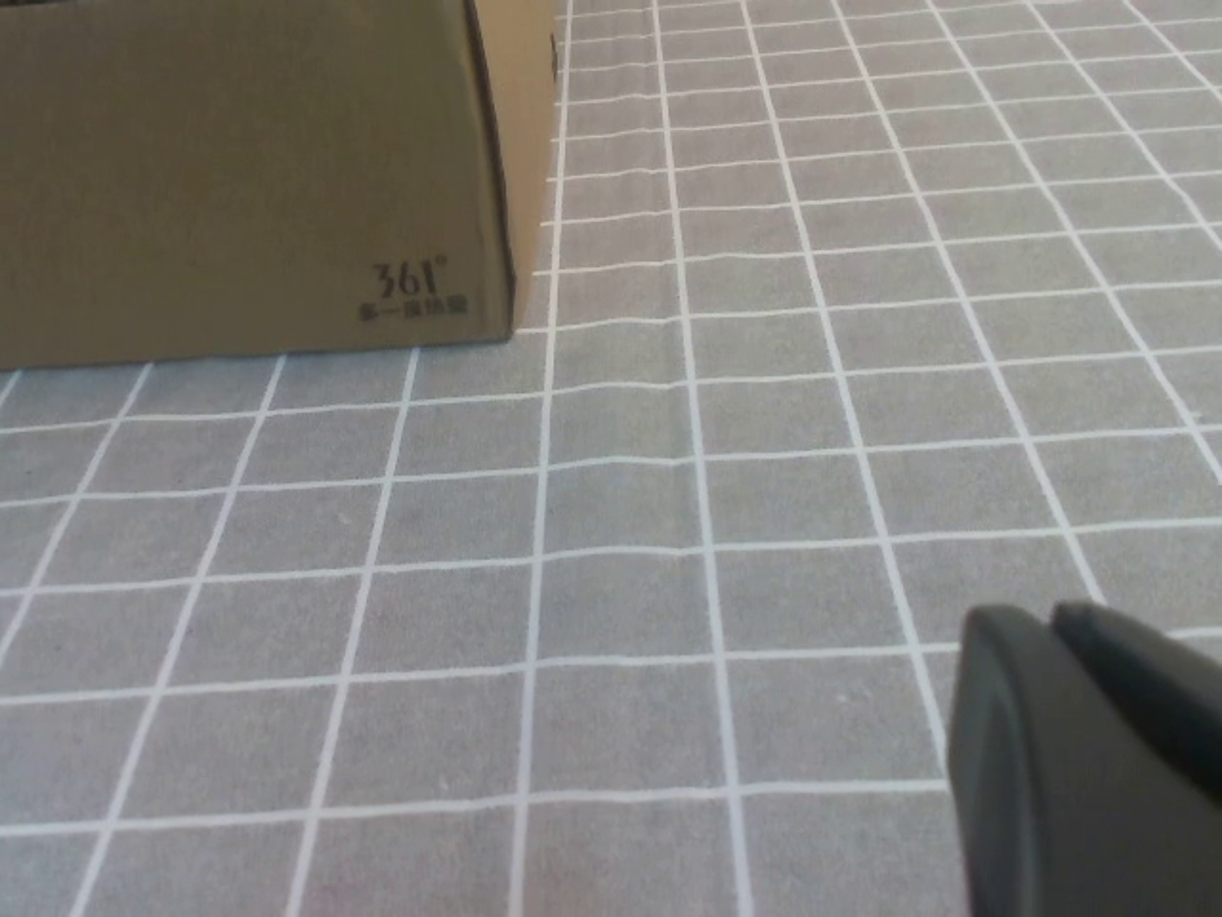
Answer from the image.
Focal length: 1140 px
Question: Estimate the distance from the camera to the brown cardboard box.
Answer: roughly 0.366m

